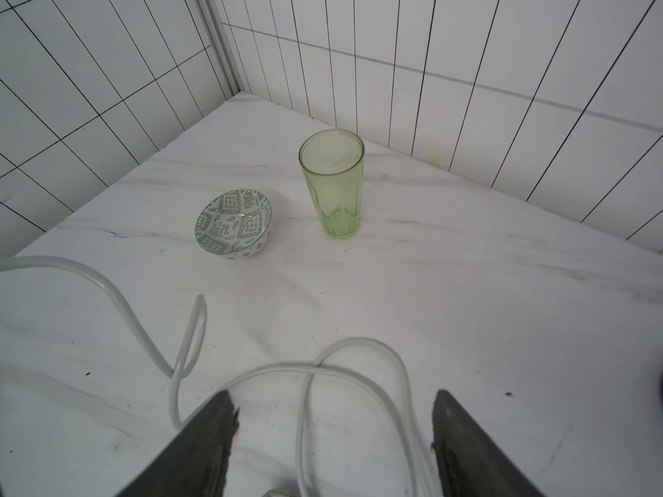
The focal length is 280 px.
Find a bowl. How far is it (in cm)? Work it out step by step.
Location: (232, 226)
Endpoints: (197, 218), (269, 228)
Span in the image = √((269 - 197)² + (228 - 218)²) = 73 px
Physical span ≈ 11.2 cm
Depth = focal length × physical span / span in the image = 280 × 11.2 / 73 = 43.0 cm
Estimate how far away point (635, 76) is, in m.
0.293
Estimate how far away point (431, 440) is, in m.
0.299
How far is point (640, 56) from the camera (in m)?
0.283
